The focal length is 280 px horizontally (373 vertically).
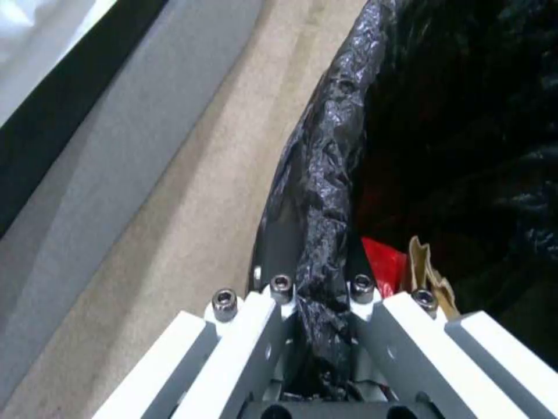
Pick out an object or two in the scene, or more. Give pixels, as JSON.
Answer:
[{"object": "red snack packet", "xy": [387, 264]}]

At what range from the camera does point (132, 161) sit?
0.485 meters

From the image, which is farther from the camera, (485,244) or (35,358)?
(35,358)

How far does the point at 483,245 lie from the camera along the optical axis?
21.9cm

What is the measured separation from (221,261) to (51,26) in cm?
30.8

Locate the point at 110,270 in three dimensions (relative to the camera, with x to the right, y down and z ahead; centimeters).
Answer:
(-29.7, 7.7, 49.0)

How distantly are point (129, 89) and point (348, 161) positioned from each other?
1.428ft

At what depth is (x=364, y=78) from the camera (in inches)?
4.94

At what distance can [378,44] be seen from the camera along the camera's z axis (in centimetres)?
13.3

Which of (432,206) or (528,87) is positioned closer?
(528,87)

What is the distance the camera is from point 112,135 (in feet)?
1.416

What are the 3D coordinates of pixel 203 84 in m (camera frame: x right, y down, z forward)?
(-0.163, -0.201, 0.598)

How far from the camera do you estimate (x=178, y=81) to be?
0.529 metres

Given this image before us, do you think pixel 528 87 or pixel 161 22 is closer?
pixel 528 87

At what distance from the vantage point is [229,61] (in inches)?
26.10

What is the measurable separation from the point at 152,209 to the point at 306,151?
0.489 metres

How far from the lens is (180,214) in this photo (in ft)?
1.722

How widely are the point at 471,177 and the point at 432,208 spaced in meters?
0.036
